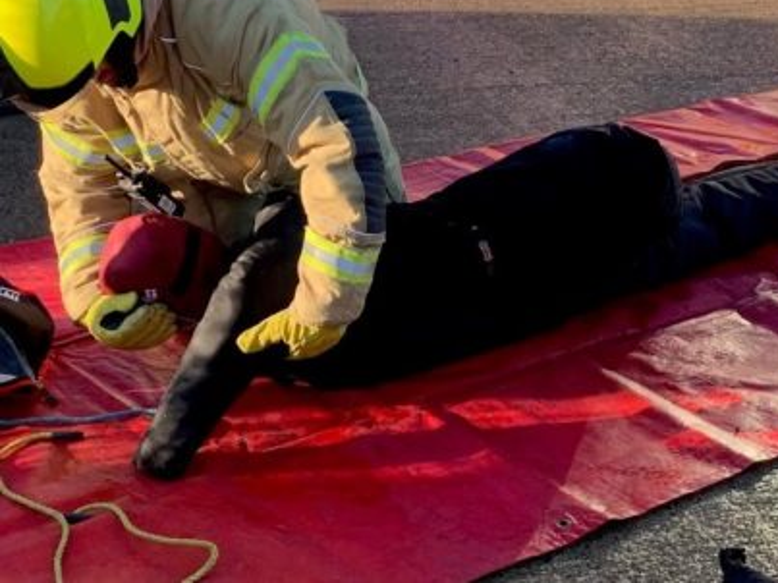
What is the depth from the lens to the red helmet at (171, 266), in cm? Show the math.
Edges: (105, 241), (218, 279)
Physical size parallel to the image plane ≈ 25.0 cm
Size in pixels = √((218 − 105)² + (279 − 241)²) = 119 px
Focal length ≈ 1360 px
Depth = focal length × physical size / size in pixels = 1360 × 25.0 / 119 = 285.7 cm
